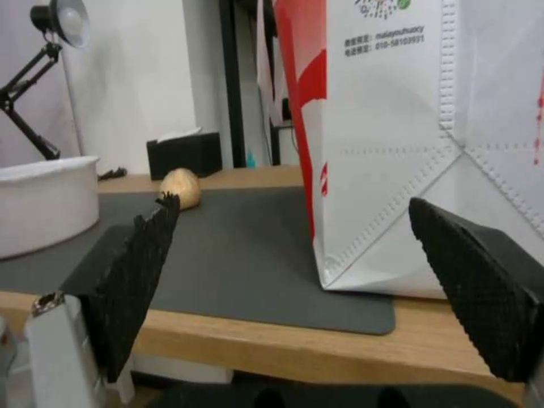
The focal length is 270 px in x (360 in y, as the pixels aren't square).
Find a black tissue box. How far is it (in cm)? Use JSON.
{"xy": [197, 152], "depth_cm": 82.2}
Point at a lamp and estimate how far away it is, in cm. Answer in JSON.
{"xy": [65, 17], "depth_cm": 80.3}
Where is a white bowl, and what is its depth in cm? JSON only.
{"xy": [48, 197], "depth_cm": 41.5}
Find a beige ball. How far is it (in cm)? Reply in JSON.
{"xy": [180, 182], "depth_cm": 53.1}
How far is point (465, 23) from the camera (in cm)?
20.0
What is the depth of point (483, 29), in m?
0.20
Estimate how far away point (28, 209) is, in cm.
40.4
